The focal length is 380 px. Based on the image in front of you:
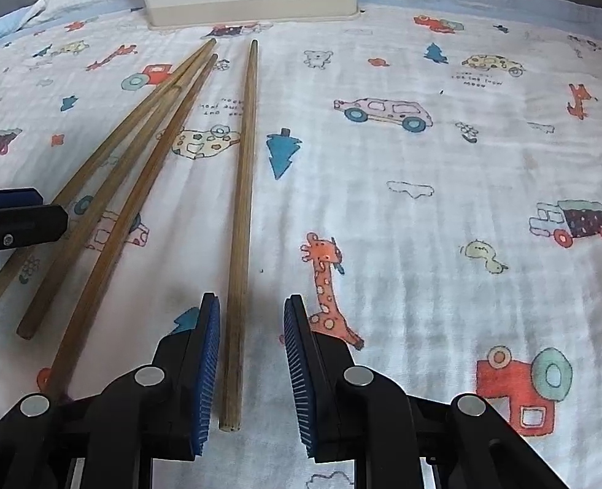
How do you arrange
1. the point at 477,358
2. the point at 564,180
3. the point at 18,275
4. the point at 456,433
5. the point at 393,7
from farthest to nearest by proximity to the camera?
the point at 393,7
the point at 564,180
the point at 18,275
the point at 477,358
the point at 456,433

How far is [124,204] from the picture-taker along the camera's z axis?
0.164 metres

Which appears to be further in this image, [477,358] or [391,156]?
[391,156]

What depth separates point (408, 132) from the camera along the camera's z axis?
0.191 meters

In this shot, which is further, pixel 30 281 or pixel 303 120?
pixel 303 120

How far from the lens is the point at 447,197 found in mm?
166

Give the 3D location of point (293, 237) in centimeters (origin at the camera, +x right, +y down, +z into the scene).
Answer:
(-0.3, -0.3, 15.6)

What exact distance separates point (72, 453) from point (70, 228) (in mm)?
131

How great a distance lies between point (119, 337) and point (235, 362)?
0.154 feet

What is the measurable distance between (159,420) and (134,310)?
7.9cm

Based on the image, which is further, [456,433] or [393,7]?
[393,7]

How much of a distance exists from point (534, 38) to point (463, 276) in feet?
0.913

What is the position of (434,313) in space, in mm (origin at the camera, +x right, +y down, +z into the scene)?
(51, 26, 136)

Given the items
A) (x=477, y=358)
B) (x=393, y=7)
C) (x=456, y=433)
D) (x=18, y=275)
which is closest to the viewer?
(x=456, y=433)

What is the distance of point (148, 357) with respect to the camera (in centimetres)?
12.7

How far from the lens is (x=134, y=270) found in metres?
0.148

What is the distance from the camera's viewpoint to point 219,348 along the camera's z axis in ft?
0.426

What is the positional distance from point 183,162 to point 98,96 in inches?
4.51

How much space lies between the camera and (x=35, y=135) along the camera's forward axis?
0.206 m

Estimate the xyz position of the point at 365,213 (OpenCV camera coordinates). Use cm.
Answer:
(2.8, -1.3, 16.2)

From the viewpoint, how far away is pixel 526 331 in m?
0.128

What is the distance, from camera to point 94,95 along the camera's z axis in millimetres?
227

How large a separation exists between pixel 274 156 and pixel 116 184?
0.082 meters
